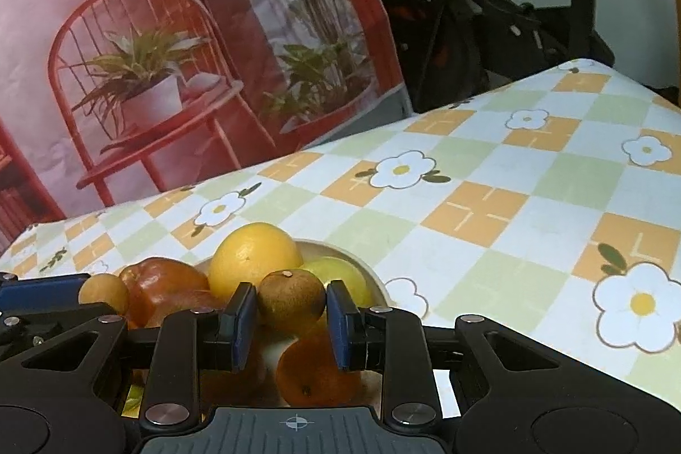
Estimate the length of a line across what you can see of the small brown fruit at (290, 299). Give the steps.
True span ≈ 2.1 cm
Edge pixels: (283, 330), (297, 269)
Span in pixels = √((297 − 283)² + (330 − 269)²) = 63 px
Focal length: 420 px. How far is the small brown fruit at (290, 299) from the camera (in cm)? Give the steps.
Distance = focal length × true span ÷ span in pixels = 420 × 2.1 ÷ 63 = 14.0 cm
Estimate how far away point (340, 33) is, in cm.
108.6
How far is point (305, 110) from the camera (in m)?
1.098
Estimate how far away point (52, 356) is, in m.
0.071
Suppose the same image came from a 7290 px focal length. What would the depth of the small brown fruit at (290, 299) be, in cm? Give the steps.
Distance = focal length × true span ÷ span in pixels = 7290 × 2.1 ÷ 63 = 243.0 cm
